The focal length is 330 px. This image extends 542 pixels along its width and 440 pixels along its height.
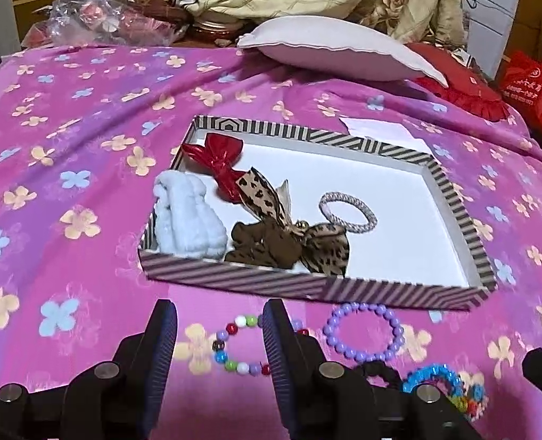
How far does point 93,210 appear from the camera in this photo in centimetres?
30.2

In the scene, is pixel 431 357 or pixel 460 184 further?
pixel 460 184

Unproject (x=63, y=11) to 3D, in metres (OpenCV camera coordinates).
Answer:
(-0.523, -0.566, 0.604)

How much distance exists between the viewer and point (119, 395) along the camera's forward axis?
67 millimetres

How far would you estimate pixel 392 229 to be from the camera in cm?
35.2

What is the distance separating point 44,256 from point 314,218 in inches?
10.85

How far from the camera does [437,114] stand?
0.577 m

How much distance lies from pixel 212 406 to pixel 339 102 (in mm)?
526

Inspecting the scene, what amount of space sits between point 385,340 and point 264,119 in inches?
13.56

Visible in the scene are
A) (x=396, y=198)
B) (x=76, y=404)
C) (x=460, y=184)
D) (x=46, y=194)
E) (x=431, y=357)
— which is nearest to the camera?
(x=76, y=404)

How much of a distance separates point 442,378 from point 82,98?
2.105 feet

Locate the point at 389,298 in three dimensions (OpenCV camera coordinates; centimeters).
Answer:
(10.4, 6.6, 26.4)

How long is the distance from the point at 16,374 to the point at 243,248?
22.0cm

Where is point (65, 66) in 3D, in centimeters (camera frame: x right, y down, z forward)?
(-43.6, -34.5, 55.7)

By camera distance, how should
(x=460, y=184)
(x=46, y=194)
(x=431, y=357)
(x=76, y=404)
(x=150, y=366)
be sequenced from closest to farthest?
(x=76, y=404), (x=150, y=366), (x=431, y=357), (x=46, y=194), (x=460, y=184)

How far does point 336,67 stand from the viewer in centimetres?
58.1

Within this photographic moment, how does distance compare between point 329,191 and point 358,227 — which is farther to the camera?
point 329,191

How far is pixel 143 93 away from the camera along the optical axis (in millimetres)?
480

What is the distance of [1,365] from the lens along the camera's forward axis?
6.96 inches

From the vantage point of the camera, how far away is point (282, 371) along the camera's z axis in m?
0.089

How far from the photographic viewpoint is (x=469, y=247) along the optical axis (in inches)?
12.50

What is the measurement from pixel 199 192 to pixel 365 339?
192 millimetres
